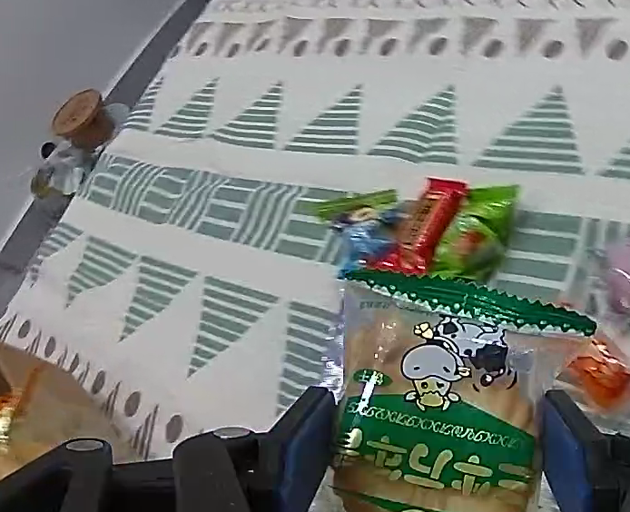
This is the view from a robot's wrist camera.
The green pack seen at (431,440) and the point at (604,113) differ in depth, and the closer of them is the green pack seen at (431,440).
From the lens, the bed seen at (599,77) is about 39.0 centimetres away.
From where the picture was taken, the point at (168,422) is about 41.4 centimetres away.
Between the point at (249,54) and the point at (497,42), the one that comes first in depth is the point at (497,42).
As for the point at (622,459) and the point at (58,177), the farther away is the point at (58,177).
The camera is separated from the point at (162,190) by 56.6 centimetres.
